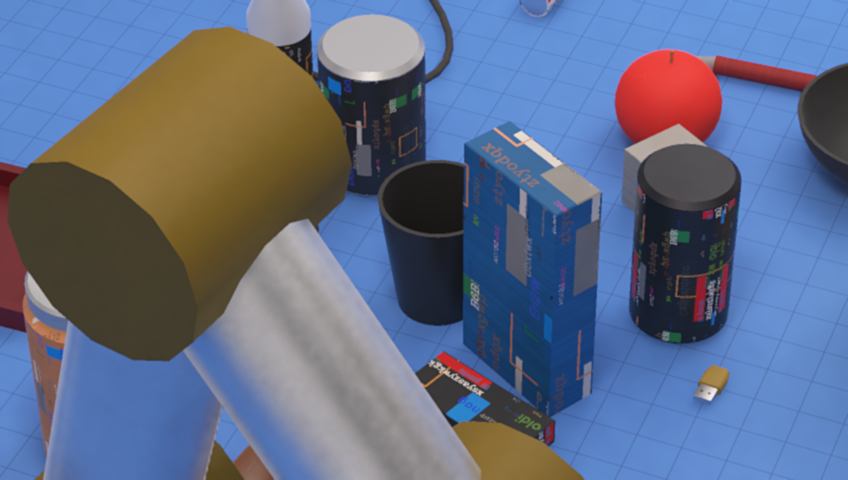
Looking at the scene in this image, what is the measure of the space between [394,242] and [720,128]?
31.8 cm

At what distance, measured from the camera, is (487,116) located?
1811 mm

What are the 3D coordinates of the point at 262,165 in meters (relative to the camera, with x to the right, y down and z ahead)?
(-0.073, -0.034, 1.119)

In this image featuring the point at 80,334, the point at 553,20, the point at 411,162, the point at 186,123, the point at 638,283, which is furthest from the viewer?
the point at 553,20

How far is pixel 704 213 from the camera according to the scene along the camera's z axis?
1550mm

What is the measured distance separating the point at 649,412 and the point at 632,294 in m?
0.088

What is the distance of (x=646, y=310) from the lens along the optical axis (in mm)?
1618

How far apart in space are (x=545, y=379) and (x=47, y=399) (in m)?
0.310

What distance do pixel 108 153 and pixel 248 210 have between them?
68 millimetres

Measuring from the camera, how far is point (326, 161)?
115.1 centimetres

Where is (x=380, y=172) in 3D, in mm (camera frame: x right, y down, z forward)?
(-30, -47, 1724)

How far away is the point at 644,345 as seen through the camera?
162.8 centimetres

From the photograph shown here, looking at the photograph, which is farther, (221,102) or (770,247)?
(770,247)

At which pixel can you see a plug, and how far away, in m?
(711, 384), 1.588 m

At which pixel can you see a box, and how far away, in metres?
(530,267), 1.515 metres

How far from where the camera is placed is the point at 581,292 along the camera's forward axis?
5.002 ft

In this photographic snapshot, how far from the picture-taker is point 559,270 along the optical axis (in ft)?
4.913

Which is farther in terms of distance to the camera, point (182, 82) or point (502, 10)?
point (502, 10)

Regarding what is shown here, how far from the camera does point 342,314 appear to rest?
1144 mm
